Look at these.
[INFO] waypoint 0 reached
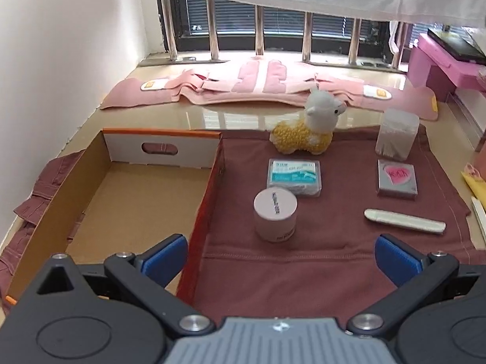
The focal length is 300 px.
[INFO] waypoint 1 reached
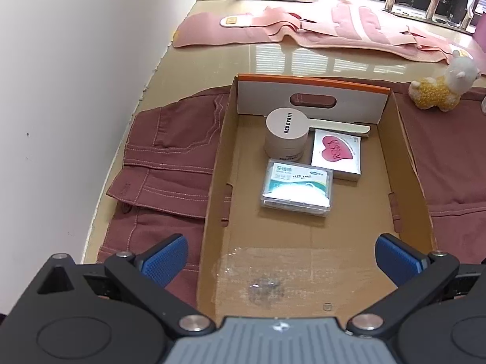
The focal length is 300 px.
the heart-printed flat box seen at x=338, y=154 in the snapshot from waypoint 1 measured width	6.5 cm
